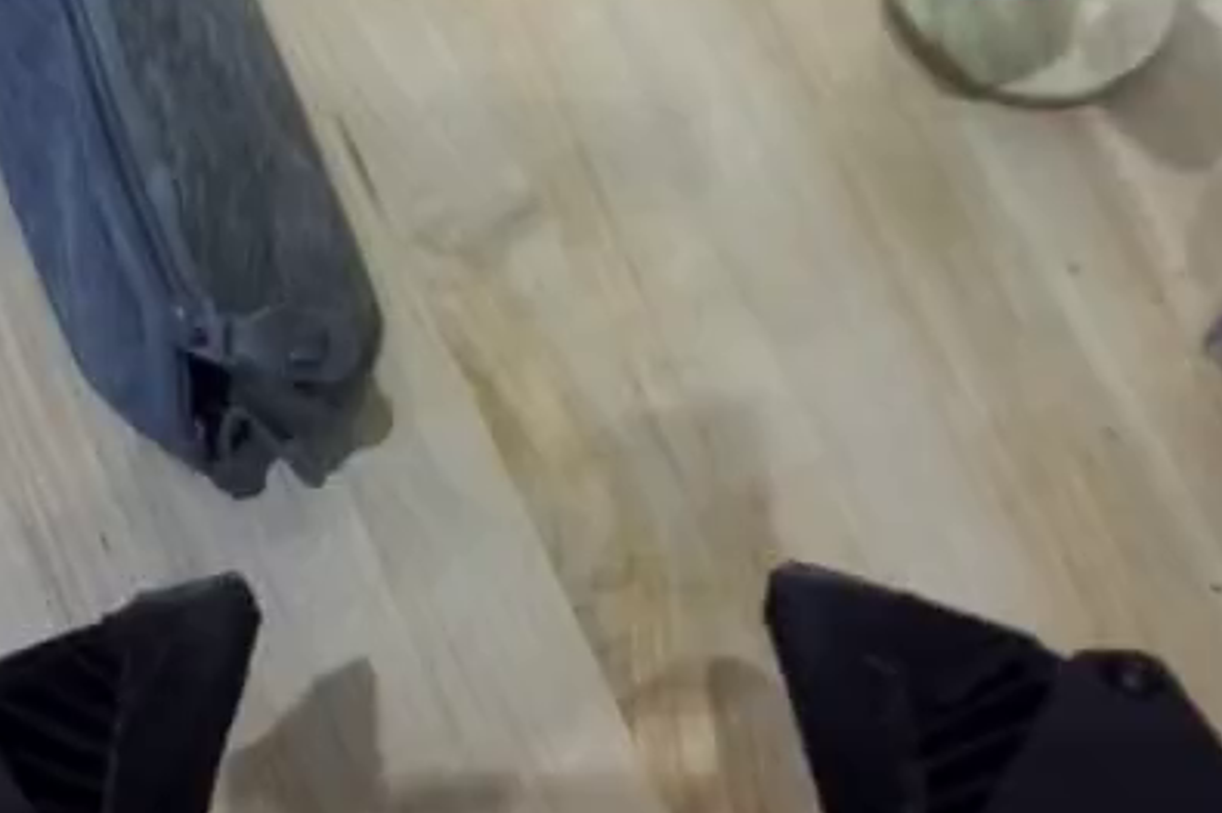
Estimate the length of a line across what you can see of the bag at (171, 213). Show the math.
Physical size ≈ 8.1 cm
Edges: (38, 266), (321, 155)
Apparent size = sqrt((321 - 38)^2 + (266 - 155)^2) = 304 px
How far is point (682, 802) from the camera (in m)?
0.33
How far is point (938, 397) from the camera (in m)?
0.35
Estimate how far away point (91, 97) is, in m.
0.25
